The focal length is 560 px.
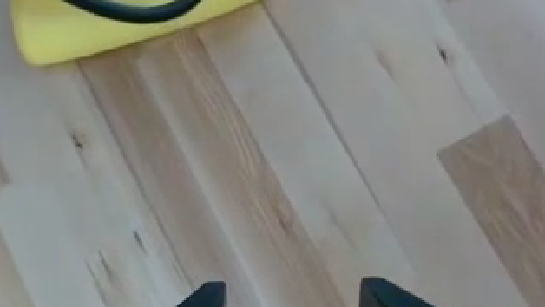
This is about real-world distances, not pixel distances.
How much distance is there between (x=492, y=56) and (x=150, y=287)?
0.246 meters

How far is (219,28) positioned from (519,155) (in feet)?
0.642

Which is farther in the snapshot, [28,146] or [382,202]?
[28,146]

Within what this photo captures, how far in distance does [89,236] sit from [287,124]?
0.470ft

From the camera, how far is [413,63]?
0.347 metres

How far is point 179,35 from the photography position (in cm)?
36.8

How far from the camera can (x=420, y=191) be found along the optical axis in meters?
0.331

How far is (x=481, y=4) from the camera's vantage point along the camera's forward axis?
35.0 centimetres

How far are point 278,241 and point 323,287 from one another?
0.037m

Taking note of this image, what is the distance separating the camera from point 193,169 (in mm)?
349

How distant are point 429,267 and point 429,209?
34 millimetres

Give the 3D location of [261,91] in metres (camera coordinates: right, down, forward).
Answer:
(-0.008, -0.038, 0.354)

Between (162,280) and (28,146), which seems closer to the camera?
(162,280)

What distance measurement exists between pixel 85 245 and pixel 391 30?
0.231 meters

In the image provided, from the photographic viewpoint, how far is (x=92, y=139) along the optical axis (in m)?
0.360

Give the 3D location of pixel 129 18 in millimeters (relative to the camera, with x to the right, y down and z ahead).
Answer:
(-87, -81, 342)

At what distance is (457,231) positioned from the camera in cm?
32.4

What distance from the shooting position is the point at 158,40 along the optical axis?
0.369 m

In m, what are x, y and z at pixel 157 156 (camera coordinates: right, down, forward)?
(-0.073, 0.003, 0.353)

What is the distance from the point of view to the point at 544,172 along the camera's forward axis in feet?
1.069

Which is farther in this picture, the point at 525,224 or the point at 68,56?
the point at 68,56
